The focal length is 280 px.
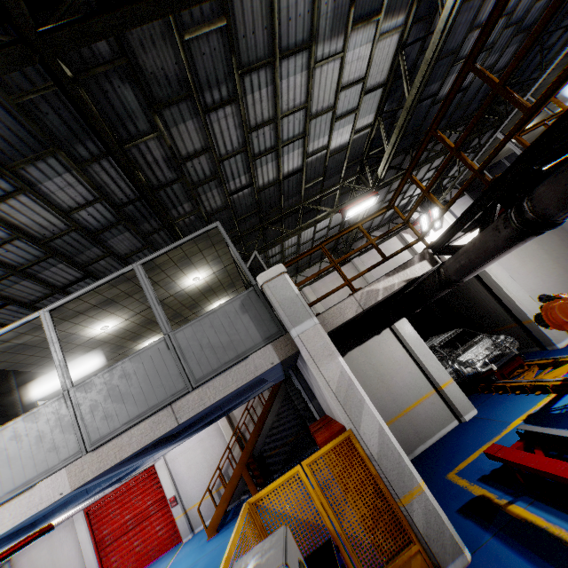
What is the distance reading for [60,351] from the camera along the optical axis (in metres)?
5.49

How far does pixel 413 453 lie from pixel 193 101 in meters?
10.3

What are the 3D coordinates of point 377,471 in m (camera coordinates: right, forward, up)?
(1.48, 4.50, -2.98)

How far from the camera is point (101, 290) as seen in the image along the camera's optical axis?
6172 millimetres

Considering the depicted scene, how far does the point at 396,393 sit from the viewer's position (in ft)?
27.7

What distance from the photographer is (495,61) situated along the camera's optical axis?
35.1 feet

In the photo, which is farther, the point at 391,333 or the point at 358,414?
the point at 391,333

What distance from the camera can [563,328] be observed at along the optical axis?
3.71 meters

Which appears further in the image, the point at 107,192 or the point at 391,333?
the point at 391,333

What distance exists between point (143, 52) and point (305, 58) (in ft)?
11.7

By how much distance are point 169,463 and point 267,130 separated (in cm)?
1654

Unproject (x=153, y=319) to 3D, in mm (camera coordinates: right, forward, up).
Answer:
(-3976, 8625, -1092)

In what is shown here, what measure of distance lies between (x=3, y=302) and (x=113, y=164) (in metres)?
5.20

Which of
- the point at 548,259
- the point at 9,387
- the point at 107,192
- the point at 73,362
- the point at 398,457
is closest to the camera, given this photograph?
the point at 398,457

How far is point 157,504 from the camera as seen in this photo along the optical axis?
14500mm

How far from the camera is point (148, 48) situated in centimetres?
484

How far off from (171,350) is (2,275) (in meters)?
5.22

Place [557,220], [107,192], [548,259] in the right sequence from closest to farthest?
[557,220] → [107,192] → [548,259]

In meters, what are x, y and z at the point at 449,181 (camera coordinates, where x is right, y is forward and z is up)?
(11.61, 19.92, 7.19)

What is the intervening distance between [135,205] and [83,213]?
1.15 meters

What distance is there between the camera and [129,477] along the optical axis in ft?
37.7

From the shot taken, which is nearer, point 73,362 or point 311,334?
point 311,334

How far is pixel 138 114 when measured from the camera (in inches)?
221
